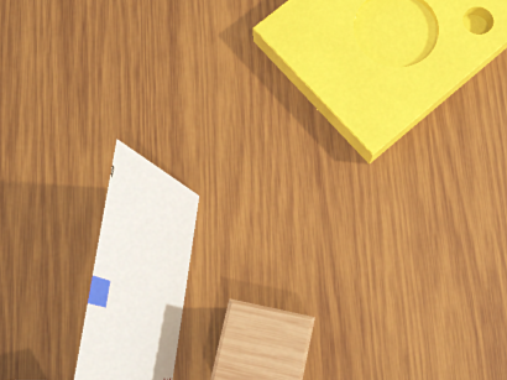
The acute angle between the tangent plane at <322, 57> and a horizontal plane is 0°.
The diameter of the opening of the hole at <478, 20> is 0.6 inches.
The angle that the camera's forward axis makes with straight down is 17°.
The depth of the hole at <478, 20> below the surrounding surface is 0.3 inches.
